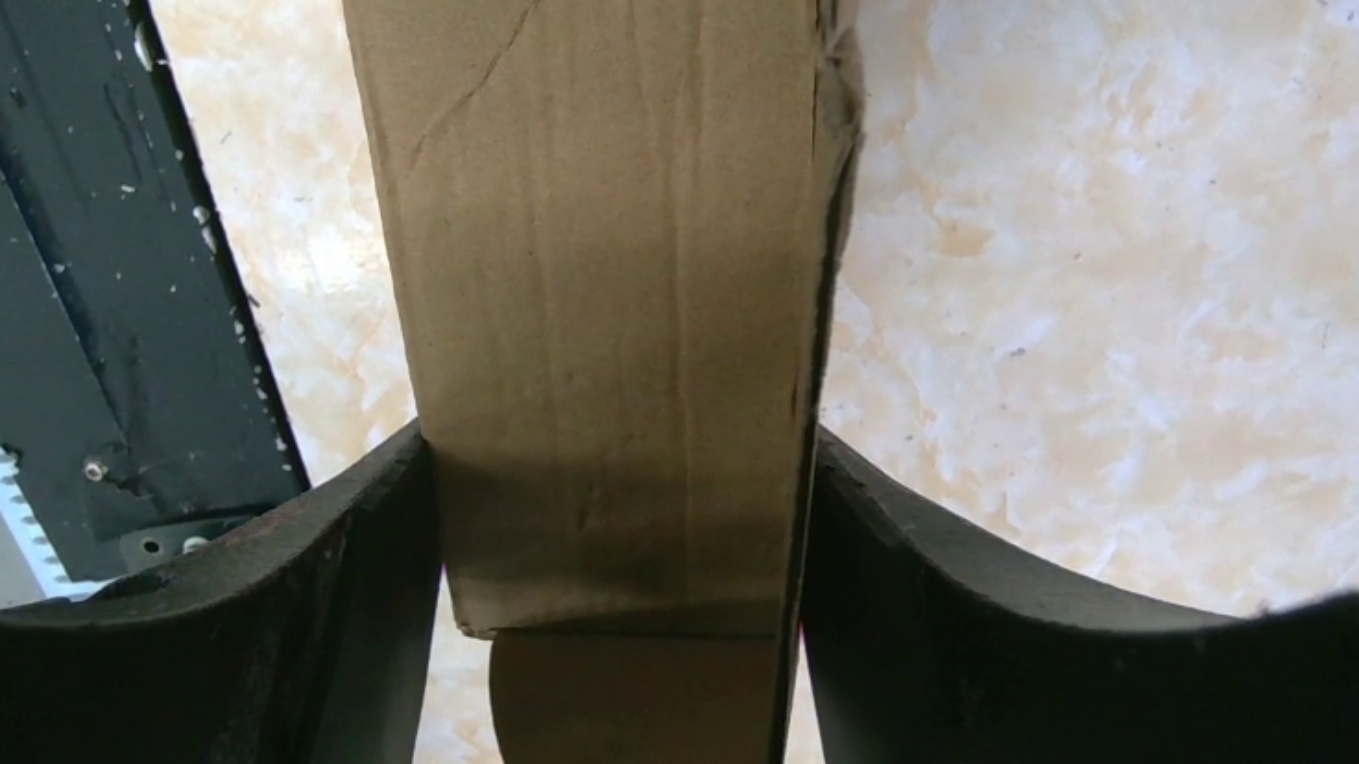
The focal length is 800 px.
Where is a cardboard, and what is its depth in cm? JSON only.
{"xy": [595, 35], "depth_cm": 9.8}
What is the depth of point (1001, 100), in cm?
28.5
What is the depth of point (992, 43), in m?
0.277
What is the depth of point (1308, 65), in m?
0.282
